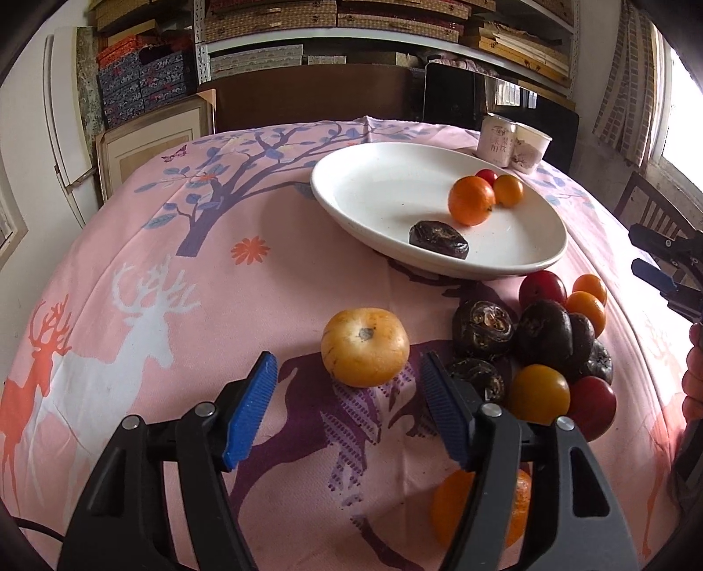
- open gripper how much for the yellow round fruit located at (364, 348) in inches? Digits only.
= 1.6
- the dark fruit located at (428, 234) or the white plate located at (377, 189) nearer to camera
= dark fruit
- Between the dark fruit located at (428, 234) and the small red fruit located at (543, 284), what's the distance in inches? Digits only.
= 3.5
